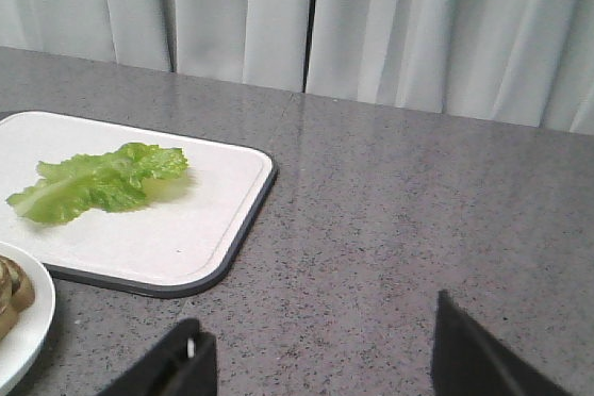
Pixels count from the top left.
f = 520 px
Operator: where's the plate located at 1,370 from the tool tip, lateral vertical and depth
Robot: 18.4cm to the left; 12.5cm down; 15.5cm forward.
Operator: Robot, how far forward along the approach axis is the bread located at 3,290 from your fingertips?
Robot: About 19.0cm.
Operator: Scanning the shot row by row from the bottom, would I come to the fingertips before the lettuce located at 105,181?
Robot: Yes.
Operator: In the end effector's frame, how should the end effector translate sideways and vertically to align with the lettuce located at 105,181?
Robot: 19.0cm to the left; 7.1cm down.
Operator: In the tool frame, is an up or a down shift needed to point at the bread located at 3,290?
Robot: Down.
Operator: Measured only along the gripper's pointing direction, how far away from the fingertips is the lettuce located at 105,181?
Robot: About 35.1cm.
